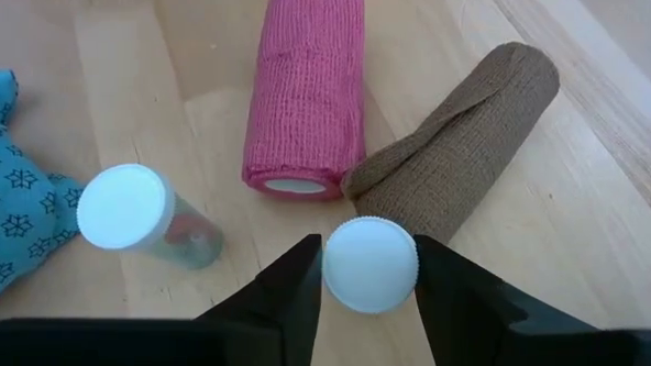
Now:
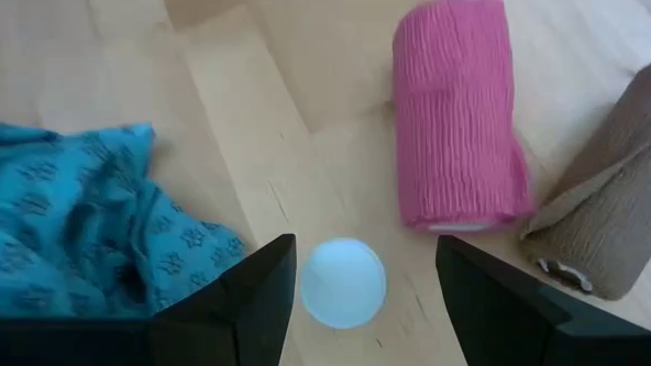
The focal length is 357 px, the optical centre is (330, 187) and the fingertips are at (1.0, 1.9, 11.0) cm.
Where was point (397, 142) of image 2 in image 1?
[250, 105]
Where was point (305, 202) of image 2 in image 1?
[165, 164]
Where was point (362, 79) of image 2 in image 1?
[243, 58]
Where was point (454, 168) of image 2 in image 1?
[284, 122]
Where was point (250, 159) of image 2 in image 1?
[119, 120]
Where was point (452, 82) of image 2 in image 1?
[295, 47]
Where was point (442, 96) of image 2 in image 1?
[285, 58]
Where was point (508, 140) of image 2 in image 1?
[344, 102]
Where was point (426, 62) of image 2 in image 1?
[279, 29]
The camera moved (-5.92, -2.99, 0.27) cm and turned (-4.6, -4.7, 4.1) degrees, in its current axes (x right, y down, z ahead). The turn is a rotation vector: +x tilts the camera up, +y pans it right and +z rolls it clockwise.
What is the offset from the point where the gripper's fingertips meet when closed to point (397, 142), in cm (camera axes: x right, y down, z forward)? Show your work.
Same point in image 1: (250, 105)
Lens distortion: small
Without the rotation = (250, 105) rotated by (4.6, 4.7, -4.1) degrees = (272, 81)
Shift in x = 272 - 397 = -125 px
Pixels from centre = 272 - 330 = -58 px
Depth = (focal length · move right - pixels from centre · move ahead) / shift = (357 · (-5.92) - (-58) · 0.27) / (-125) = (-2113.44 - (-15.66)) / (-125) = -2097.78 / (-125) = 16.8 cm
Right of the camera = (x - centre x) · depth / focal length = (397 - 330) · 16.8 / 357 = 3.2 cm
Down from the camera = (y - centre y) · depth / focal length = (142 - 187) · 16.8 / 357 = -2.1 cm
From the fingertips = (right, down, depth) - fingertips = (3.2, -2.1, 16.8) - (1.0, 1.9, 11.0) = (2.2, -4.0, 5.8) cm
If I closed now, would that point be between the fingertips? no
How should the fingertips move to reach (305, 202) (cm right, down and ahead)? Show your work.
Same point in image 1: (165, 164)
Lens distortion: small
Without the rotation = (165, 164) rotated by (4.6, 4.7, -4.1) degrees = (196, 147)
Shift in x = 196 - 305 = -109 px
Pixels from centre = 196 - 330 = -134 px
Depth = (focal length · move right - pixels from centre · move ahead) / shift = (357 · (-5.92) - (-134) · 0.27) / (-109) = (-2113.44 - (-36.18)) / (-109) = -2077.26 / (-109) = 19.1 cm
Right of the camera = (x - centre x) · depth / focal length = (305 - 330) · 19.1 / 357 = -1.3 cm
Down from the camera = (y - centre y) · depth / focal length = (202 - 187) · 19.1 / 357 = 0.8 cm
From the fingertips = (right, down, depth) - fingertips = (-1.3, 0.8, 19.1) - (1.0, 1.9, 11.0) = (-2.3, -1.1, 8.1) cm
If I closed now, would that point be between the fingertips? no
